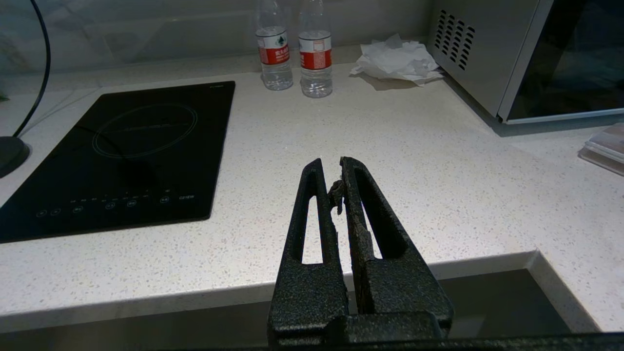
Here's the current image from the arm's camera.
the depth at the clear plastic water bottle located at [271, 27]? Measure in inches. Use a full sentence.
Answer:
The clear plastic water bottle located at [271, 27] sits 25.3 inches from the camera.
